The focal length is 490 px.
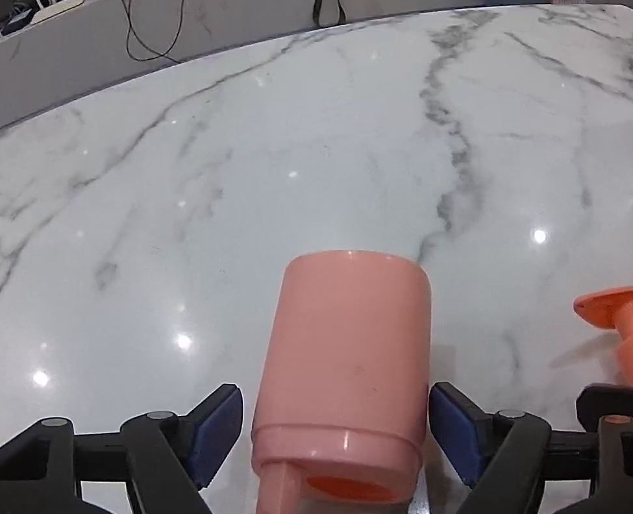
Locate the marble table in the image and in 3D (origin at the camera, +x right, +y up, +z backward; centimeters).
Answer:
(269,157), at (-3.1, 6.4, -30.6)

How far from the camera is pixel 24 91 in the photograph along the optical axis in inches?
54.86

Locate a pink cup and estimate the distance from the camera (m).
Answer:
(347,352), 0.133 m

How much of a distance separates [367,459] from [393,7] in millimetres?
1748

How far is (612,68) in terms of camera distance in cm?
35.9

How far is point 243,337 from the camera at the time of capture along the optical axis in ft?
0.69

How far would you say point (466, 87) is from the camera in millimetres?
344

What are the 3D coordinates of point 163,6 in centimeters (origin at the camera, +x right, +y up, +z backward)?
(-49.7, 81.3, -136.3)

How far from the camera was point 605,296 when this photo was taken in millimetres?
164

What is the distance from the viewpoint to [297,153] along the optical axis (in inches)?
11.95

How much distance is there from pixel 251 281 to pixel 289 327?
0.09 metres

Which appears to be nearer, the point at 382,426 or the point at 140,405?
the point at 382,426

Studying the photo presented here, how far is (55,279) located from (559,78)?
0.40 metres

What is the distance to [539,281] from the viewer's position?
21.1cm

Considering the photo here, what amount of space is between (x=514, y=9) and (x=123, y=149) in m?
0.44

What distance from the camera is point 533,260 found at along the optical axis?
0.22m

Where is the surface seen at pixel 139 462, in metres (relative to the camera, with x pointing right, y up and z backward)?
(-0.033, -0.037, -0.079)

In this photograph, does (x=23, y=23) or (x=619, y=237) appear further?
(x=23, y=23)

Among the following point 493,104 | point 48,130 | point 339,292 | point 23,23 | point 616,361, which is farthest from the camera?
point 23,23
